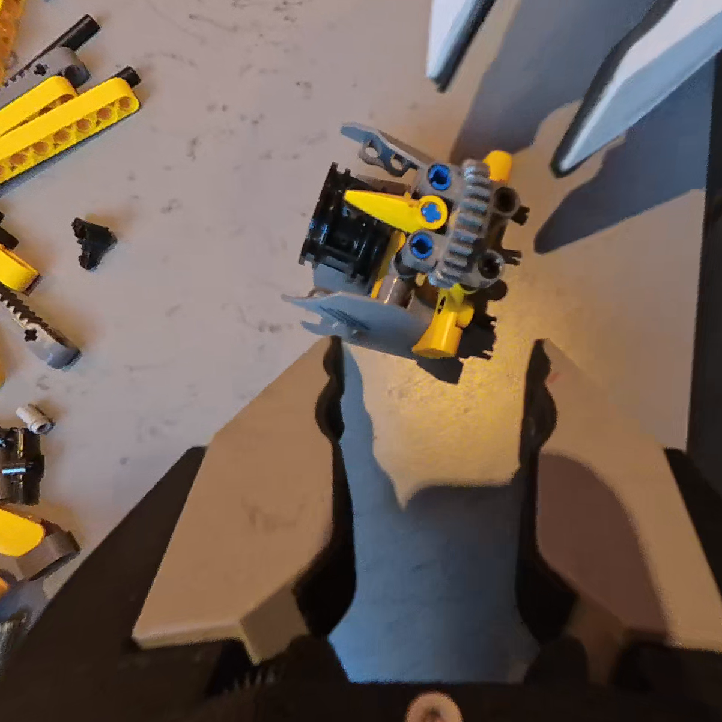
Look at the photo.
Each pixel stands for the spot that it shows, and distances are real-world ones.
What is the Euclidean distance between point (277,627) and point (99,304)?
I'd say 149 mm.
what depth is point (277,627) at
Approximately 66 mm.
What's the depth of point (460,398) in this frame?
Roughly 150 mm.
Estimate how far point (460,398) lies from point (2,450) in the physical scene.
146 mm or so.
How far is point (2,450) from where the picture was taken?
About 174 mm from the camera.
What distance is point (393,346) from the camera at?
That's 150 mm.
